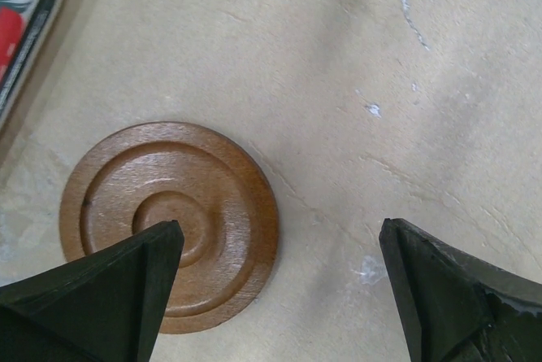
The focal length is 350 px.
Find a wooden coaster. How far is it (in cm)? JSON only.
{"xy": [165, 172], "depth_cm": 17.3}
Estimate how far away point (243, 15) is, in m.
0.170
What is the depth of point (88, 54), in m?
0.172
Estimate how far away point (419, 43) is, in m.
0.173
